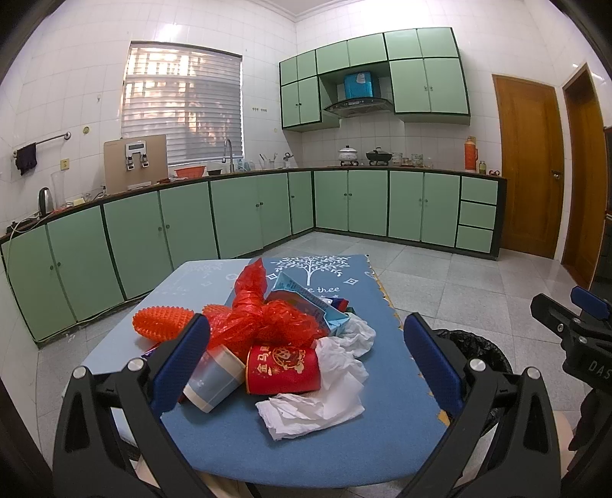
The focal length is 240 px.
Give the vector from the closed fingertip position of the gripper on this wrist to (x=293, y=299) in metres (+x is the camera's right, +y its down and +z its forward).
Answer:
(-0.020, 0.031, 0.194)

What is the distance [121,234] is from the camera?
3.946ft

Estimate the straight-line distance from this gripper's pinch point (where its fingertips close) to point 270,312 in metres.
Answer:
0.156

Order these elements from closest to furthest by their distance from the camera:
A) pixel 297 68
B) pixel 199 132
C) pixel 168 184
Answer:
pixel 168 184 < pixel 199 132 < pixel 297 68

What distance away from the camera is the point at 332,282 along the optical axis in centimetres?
51.8

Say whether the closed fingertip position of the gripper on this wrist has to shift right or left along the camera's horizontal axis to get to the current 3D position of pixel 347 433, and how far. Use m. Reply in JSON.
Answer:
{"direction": "right", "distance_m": 0.042}

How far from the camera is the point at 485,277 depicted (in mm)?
1471

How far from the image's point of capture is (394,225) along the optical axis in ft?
7.552

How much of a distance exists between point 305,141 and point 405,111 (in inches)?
65.56

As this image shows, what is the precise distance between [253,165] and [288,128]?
0.813 meters

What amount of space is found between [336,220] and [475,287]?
1.715m

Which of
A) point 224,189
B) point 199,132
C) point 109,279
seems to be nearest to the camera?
point 109,279

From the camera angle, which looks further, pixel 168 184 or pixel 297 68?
pixel 297 68

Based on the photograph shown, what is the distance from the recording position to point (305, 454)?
6.70 inches

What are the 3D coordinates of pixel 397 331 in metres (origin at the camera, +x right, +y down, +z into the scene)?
(0.144, 0.129, 0.348)

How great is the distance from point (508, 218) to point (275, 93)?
10.879 ft

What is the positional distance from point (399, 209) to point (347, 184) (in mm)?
640

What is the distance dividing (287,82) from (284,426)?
346.8 centimetres

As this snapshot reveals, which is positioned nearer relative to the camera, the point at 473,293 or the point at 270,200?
the point at 473,293

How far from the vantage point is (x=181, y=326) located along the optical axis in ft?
0.946

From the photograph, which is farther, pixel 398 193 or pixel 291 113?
pixel 291 113

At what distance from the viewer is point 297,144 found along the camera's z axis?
3188mm

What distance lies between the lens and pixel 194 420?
0.648 feet

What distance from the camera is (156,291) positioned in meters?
0.502

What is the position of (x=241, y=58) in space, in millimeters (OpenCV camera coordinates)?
(-828, -2389, 2105)

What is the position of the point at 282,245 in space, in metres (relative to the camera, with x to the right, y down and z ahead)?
(-0.279, -0.071, 2.503)

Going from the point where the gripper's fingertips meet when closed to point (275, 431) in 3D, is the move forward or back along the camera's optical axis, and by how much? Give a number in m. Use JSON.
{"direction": "forward", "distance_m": 0.057}
